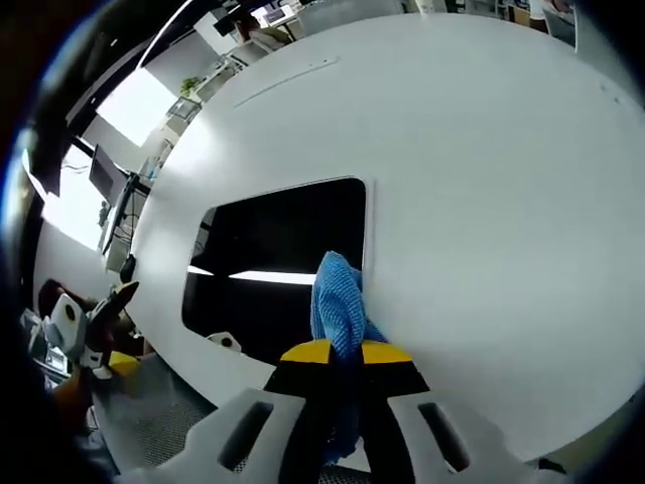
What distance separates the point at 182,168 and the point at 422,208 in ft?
1.75

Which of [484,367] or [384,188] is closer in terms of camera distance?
[484,367]

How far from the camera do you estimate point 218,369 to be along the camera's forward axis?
0.544 feet

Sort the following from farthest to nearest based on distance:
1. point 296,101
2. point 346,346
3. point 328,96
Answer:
1. point 296,101
2. point 328,96
3. point 346,346

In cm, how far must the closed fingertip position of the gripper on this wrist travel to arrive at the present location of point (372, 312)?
1.9

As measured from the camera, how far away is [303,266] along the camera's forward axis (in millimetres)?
160

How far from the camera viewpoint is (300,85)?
1.010 feet

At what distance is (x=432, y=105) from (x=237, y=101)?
1.650 feet

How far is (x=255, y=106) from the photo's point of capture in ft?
1.14

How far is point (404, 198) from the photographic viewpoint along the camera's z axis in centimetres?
15.2

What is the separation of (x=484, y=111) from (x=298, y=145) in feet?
0.71

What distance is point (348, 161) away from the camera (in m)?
0.19

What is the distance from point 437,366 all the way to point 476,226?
0.319ft

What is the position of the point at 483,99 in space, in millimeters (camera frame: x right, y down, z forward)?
(173, -169, 155)

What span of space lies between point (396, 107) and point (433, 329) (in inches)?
8.66

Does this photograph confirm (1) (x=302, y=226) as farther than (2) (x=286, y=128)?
No

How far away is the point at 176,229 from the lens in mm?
294

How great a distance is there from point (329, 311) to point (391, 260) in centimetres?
6.2

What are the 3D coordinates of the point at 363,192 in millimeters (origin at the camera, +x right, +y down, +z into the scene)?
(23, -42, 163)

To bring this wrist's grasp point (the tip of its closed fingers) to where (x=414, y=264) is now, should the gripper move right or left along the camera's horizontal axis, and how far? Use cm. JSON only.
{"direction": "right", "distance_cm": 4.2}

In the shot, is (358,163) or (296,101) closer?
(358,163)

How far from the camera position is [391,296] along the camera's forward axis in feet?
0.43

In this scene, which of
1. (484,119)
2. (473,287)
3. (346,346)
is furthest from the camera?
(484,119)

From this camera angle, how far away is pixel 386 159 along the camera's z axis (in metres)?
0.17

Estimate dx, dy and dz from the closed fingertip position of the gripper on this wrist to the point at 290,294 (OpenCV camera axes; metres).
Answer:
(-0.044, -0.017, 0.029)

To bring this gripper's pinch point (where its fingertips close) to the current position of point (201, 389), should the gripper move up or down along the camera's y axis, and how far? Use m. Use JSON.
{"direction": "down", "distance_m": 0.111}

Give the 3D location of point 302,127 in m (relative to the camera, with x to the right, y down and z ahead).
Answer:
(-0.039, -0.149, 0.239)
